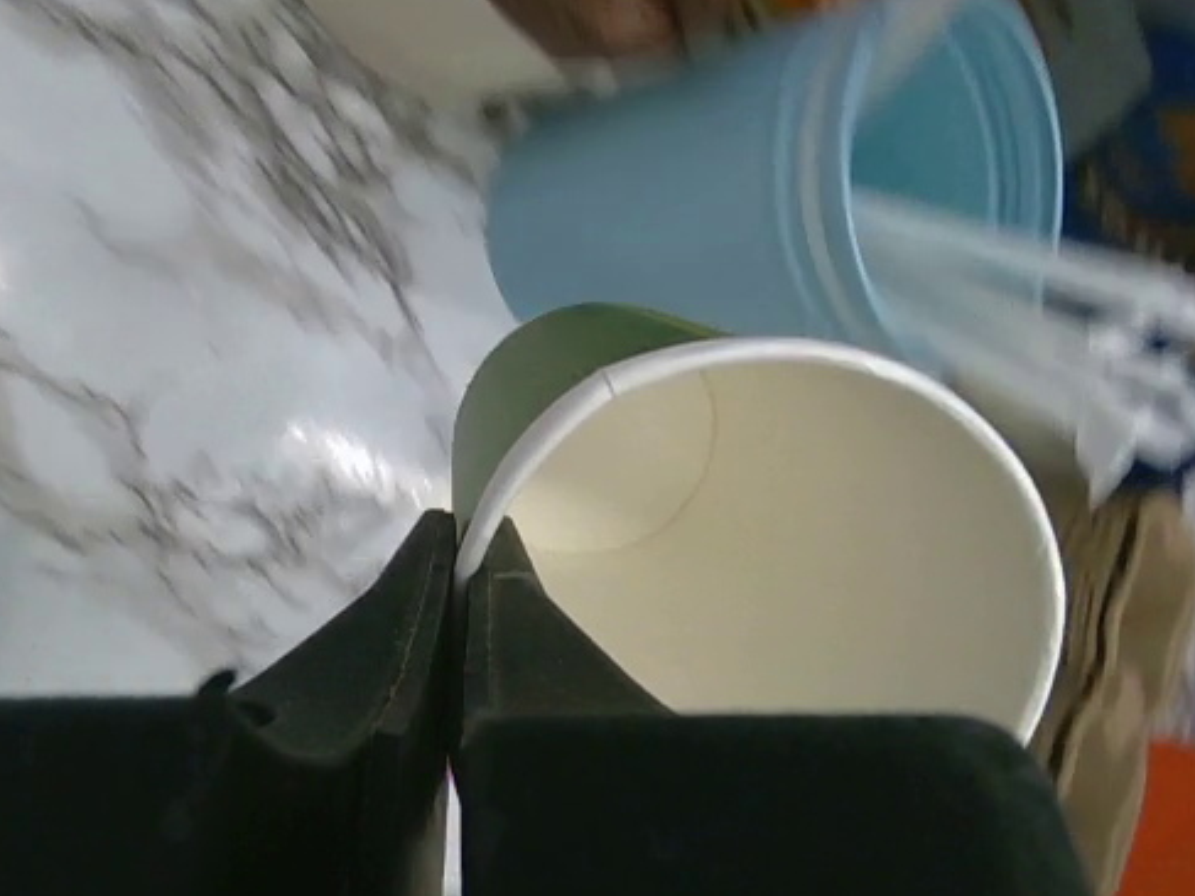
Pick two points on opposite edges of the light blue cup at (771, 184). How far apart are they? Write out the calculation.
Physical size ≈ 18.3 cm
Edge pixels: (491, 201), (1062, 168)
Size in pixels = √((1062 − 491)² + (201 − 168)²) = 572 px
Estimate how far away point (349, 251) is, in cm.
32.6
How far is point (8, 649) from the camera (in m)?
0.275
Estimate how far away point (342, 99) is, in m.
0.321
